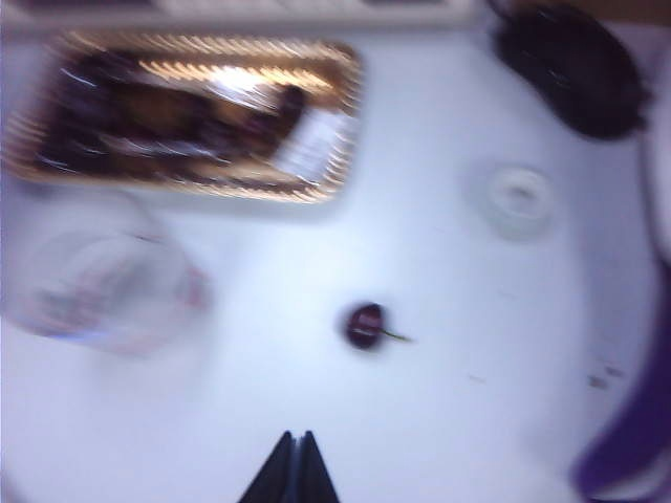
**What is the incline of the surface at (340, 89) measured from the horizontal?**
22 degrees

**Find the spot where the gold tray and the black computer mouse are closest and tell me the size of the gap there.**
10.5 centimeters

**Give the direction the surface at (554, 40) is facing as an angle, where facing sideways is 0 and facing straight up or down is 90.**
51 degrees

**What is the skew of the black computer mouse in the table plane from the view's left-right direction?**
58 degrees

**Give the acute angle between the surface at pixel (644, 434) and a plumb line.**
78 degrees

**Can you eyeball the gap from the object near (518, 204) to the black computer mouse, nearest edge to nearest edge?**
5.2 centimeters

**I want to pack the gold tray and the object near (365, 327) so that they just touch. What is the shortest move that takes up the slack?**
7.4 centimeters

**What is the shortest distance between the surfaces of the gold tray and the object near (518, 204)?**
9.3 centimeters

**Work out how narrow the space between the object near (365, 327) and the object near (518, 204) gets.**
9.8 centimeters

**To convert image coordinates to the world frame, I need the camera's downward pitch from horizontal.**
68 degrees

